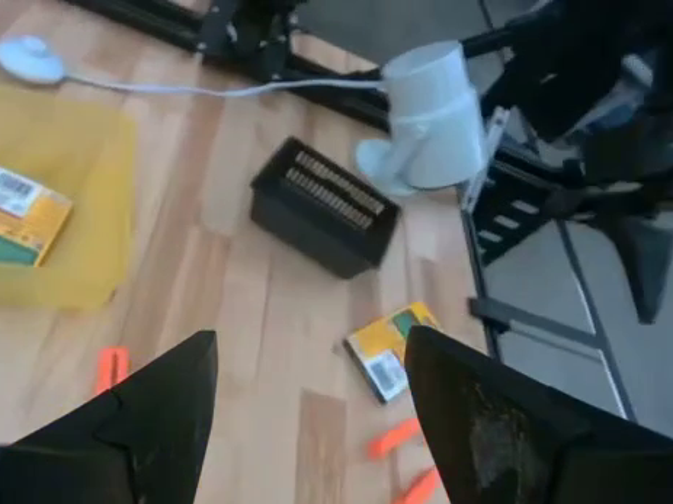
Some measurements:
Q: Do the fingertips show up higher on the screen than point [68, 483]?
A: yes
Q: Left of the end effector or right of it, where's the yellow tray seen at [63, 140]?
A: left
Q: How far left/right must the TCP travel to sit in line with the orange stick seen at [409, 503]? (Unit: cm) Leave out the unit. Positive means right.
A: 10.2
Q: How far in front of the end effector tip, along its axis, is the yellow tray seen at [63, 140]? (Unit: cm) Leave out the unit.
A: 37.8
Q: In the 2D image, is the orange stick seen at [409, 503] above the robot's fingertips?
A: no
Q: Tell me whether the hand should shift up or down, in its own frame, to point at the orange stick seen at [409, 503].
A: down
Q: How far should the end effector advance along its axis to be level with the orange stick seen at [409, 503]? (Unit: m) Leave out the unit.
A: 0.206
